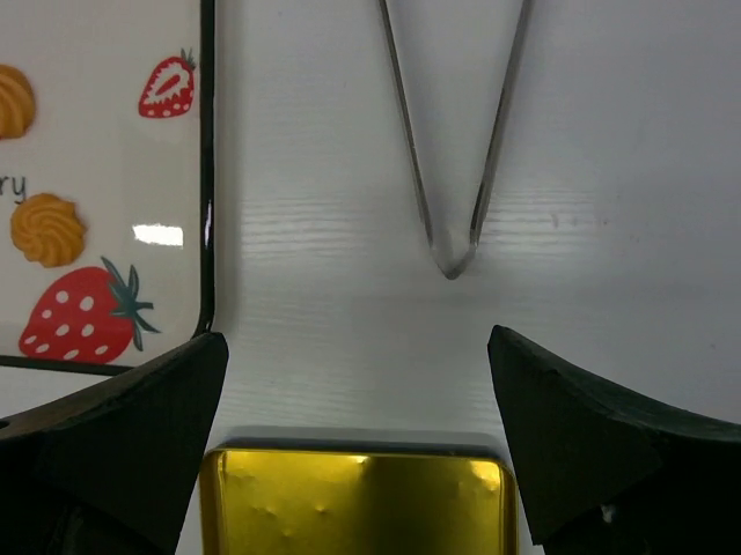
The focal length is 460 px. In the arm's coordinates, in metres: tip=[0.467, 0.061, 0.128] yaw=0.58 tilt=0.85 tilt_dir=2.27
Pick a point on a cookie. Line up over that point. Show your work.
Cookie: pixel (48, 231)
Going straight down, the gripper lands at: (387, 310)
Error right in the picture ~ -0.195 m
Error up in the picture ~ 0.046 m
Picture right, in the arm's axes = (cos(yaw), sin(yaw)) = (cos(0.58), sin(0.58)) = (0.836, 0.548)
Picture up, in the arm's axes = (-sin(yaw), cos(yaw)) = (-0.548, 0.836)
Move = error right * picture right + error up * picture up = -0.195 * (0.836, 0.548) + 0.046 * (-0.548, 0.836) = (-0.188, -0.068) m
Target = tip + move = (0.467, 0.061) + (-0.188, -0.068) = (0.279, -0.007) m
Distance to move = sqrt((-0.188)**2 + (-0.068)**2) = 0.200 m
Lined up before the move (within 0.02 m)? 0.200 >= 0.02, so no
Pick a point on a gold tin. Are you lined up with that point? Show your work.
Gold tin: pixel (271, 502)
Going straight down, the gripper lands at: (387, 310)
Error right in the picture ~ -0.068 m
Error up in the picture ~ -0.112 m
Picture right, in the arm's axes = (cos(yaw), sin(yaw)) = (cos(0.58), sin(0.58)) = (0.836, 0.548)
Picture up, in the arm's axes = (-sin(yaw), cos(yaw)) = (-0.548, 0.836)
Move = error right * picture right + error up * picture up = -0.068 * (0.836, 0.548) + (-0.112) * (-0.548, 0.836) = (0.005, -0.131) m
Target = tip + move = (0.467, 0.061) + (0.005, -0.131) = (0.472, -0.070) m
Distance to move = sqrt(0.005**2 + (-0.131)**2) = 0.131 m
Lined up (within 0.02 m)? 0.131 >= 0.02, so no
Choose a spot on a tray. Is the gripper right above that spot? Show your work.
Tray: pixel (107, 153)
Going straight down, the gripper lands at: (387, 310)
Error right in the picture ~ -0.156 m
Error up in the picture ~ 0.089 m
Picture right, in the arm's axes = (cos(yaw), sin(yaw)) = (cos(0.58), sin(0.58)) = (0.836, 0.548)
Picture up, in the arm's axes = (-sin(yaw), cos(yaw)) = (-0.548, 0.836)
Move = error right * picture right + error up * picture up = -0.156 * (0.836, 0.548) + 0.089 * (-0.548, 0.836) = (-0.179, -0.011) m
Target = tip + move = (0.467, 0.061) + (-0.179, -0.011) = (0.288, 0.050) m
Distance to move = sqrt((-0.179)**2 + (-0.011)**2) = 0.179 m
Lined up (within 0.02 m)? 0.179 >= 0.02, so no
